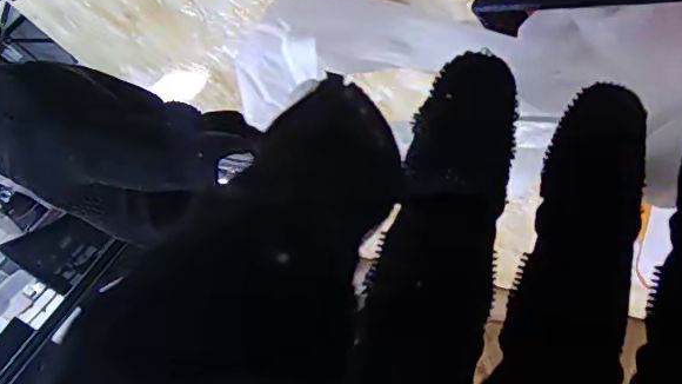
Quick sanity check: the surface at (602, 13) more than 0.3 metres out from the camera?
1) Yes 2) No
2
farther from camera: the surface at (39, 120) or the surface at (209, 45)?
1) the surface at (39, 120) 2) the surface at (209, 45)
2
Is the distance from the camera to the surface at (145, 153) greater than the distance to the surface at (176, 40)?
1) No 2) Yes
1
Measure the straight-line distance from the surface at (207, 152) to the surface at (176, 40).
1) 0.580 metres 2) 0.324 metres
2
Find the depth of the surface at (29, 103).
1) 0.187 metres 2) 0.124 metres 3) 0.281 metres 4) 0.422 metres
3
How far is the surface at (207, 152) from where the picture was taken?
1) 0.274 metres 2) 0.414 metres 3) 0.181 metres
1
